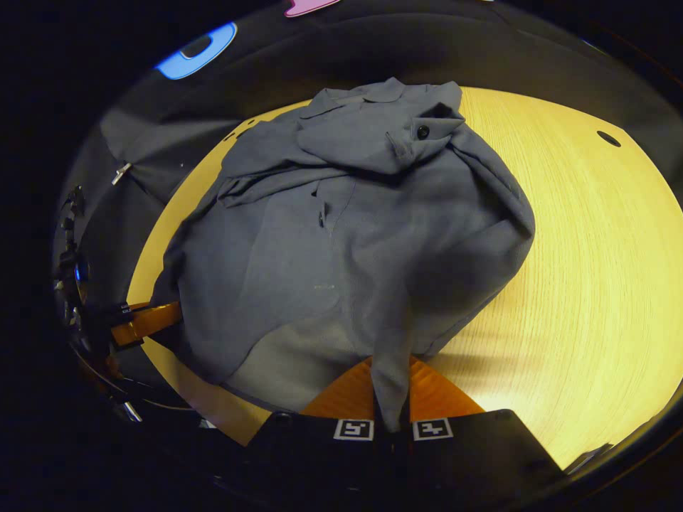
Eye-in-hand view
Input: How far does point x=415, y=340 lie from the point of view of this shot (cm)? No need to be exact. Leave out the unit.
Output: 14
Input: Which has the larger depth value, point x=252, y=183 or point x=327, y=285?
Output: point x=252, y=183
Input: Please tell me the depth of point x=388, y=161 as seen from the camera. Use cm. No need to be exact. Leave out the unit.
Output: 18
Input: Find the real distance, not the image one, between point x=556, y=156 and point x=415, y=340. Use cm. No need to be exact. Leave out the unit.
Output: 31
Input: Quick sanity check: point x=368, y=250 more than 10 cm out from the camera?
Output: yep
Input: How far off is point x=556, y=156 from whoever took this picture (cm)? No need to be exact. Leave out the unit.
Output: 16
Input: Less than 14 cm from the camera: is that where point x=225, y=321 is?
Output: nope
